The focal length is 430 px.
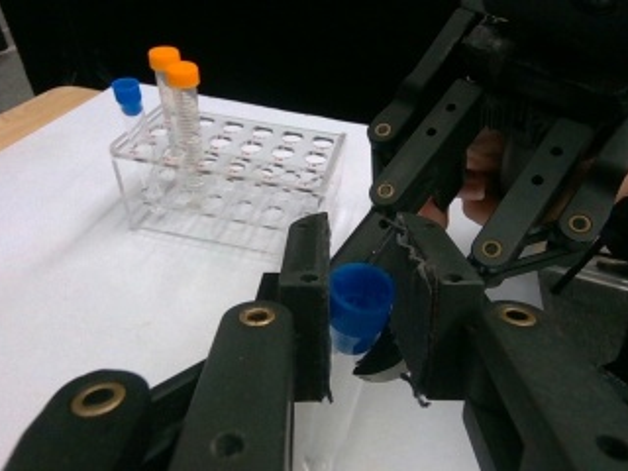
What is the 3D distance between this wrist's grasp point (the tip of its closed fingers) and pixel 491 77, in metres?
0.078

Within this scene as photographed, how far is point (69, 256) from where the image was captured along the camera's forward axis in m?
0.314

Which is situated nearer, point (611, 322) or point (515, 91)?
point (515, 91)

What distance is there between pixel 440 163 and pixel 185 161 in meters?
0.209

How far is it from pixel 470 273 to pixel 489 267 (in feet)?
0.142

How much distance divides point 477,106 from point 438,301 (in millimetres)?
91

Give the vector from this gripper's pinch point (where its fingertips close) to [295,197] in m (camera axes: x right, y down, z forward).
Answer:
(-0.024, -0.034, 0.177)

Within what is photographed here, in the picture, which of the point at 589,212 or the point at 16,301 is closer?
the point at 589,212

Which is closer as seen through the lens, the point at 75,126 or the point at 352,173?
the point at 352,173

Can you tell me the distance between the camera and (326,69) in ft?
3.117

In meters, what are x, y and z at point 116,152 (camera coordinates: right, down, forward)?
(-0.135, -0.057, 0.294)

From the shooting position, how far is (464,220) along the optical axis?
375 millimetres

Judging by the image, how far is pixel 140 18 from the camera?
1.099 metres

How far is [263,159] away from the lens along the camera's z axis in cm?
30.4

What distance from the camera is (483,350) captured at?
0.220ft

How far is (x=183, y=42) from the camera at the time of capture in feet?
3.532

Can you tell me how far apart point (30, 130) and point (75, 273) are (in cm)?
28.1

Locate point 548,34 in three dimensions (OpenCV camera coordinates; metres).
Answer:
(0.070, -0.060, 0.125)

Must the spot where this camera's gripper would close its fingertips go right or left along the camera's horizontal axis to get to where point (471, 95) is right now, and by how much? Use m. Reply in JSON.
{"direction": "right", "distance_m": 0.039}

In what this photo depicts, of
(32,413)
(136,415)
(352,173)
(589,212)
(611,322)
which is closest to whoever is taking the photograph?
(136,415)

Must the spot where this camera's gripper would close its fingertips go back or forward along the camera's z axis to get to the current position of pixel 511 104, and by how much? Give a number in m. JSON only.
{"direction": "forward", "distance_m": 0.023}

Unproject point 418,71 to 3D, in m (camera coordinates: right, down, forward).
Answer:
(0.035, -0.055, 0.143)

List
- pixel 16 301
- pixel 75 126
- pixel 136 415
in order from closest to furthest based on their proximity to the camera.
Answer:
pixel 136 415 < pixel 16 301 < pixel 75 126

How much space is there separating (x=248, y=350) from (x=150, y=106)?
50.8cm

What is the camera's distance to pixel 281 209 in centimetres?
30.0

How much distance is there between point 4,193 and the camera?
366mm

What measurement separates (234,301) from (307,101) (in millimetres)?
814
